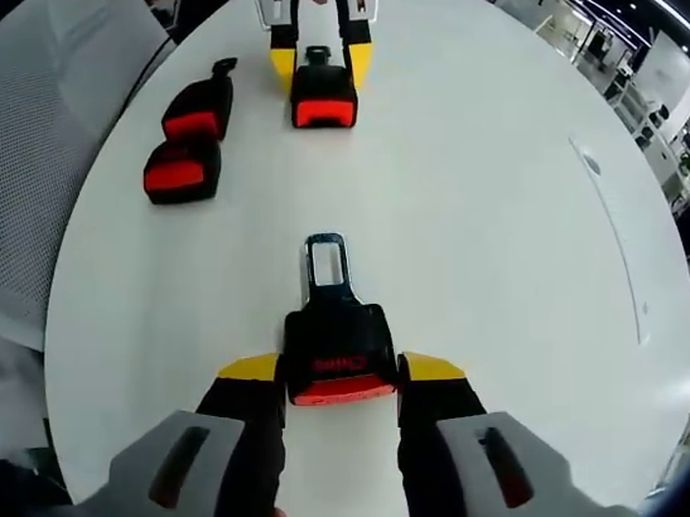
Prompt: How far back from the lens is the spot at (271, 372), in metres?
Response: 0.091 m

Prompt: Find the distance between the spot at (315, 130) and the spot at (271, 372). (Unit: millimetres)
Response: 175 mm

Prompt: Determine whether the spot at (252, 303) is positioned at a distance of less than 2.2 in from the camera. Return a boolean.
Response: false

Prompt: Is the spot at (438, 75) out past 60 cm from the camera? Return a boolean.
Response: false

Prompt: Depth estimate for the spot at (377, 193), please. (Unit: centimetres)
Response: 17.6 cm

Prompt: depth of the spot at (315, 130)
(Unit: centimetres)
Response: 19.2 cm

